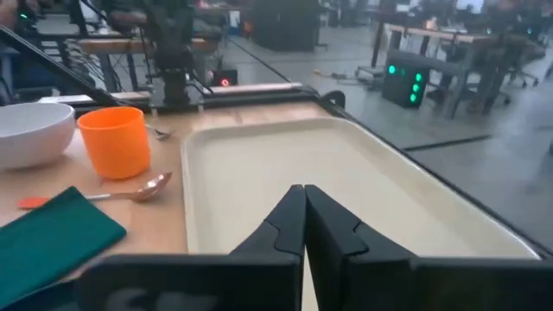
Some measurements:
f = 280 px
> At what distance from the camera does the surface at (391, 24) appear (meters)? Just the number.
3.62
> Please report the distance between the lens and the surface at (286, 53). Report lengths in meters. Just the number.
5.15
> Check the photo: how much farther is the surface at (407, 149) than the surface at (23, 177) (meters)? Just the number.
2.04
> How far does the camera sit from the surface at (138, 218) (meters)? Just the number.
0.36
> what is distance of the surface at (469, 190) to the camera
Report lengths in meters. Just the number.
1.95
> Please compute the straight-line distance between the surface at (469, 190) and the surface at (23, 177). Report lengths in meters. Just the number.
2.34
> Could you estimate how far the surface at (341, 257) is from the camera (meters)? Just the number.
0.06
